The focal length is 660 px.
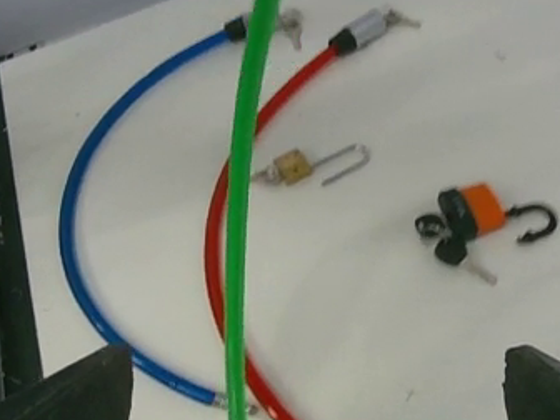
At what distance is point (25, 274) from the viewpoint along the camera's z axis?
609 mm

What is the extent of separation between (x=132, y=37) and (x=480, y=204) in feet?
1.508

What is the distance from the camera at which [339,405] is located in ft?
1.530

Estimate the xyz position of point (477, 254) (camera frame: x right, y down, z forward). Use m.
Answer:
(0.160, 0.036, 0.519)

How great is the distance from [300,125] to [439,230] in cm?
18.9

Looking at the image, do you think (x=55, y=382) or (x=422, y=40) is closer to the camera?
(x=55, y=382)

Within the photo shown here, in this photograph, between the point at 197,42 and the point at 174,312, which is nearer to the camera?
the point at 174,312

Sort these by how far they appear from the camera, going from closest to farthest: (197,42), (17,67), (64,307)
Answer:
(64,307), (197,42), (17,67)

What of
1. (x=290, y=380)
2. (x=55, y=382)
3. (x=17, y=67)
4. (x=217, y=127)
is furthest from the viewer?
(x=17, y=67)

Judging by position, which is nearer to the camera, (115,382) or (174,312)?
(115,382)

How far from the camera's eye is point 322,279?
0.535 m

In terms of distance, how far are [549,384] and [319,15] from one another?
0.669m

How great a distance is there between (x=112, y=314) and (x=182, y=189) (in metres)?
0.137

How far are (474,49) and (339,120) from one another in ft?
0.520

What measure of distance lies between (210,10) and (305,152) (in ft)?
0.845

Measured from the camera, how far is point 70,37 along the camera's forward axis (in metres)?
0.885

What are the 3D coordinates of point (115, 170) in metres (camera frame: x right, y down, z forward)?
(-0.160, -0.037, 0.657)

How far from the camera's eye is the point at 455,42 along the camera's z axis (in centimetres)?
67.3

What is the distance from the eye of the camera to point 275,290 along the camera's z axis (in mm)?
538

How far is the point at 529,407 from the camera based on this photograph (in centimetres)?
12.5

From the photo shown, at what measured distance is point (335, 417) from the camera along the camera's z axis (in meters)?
0.462

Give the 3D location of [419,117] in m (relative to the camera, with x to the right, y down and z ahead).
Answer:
(0.132, -0.086, 0.621)

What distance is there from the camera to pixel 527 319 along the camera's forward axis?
47.7 cm
